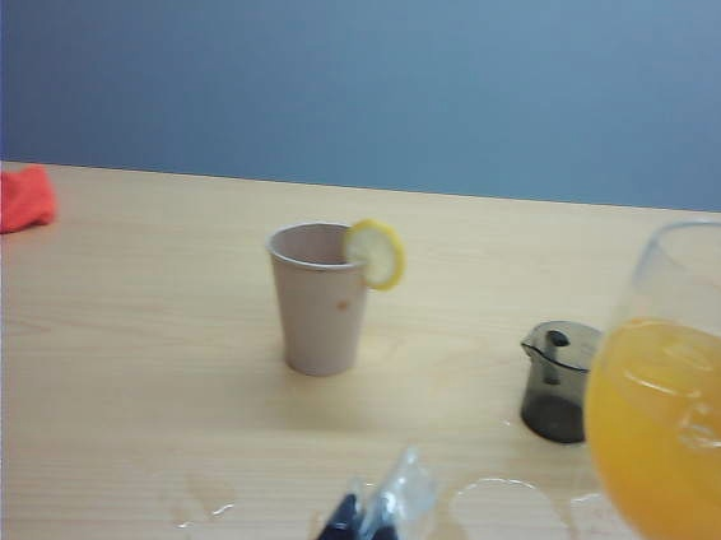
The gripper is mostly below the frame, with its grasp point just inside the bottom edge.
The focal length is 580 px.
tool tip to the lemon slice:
0.28 meters
